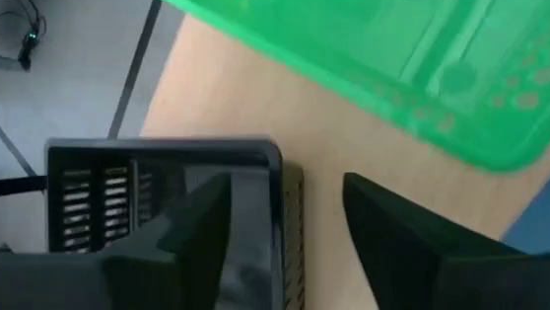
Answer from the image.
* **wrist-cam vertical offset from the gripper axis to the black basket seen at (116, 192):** 7.6 cm down
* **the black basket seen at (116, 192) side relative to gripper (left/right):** left
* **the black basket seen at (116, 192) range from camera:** 25.9 cm
